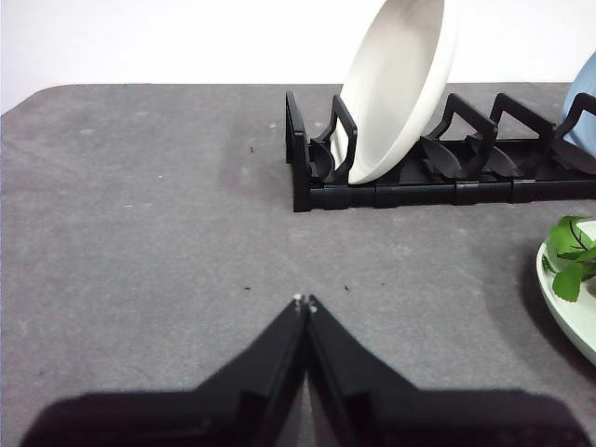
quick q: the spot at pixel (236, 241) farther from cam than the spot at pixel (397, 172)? No.
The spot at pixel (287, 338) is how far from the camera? It's about 4 inches away.
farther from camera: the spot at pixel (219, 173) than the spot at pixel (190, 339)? Yes.
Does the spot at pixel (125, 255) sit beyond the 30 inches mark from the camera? No.
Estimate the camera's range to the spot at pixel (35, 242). Around 14 inches.
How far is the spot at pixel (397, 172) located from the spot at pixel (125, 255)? Estimated: 10 inches.
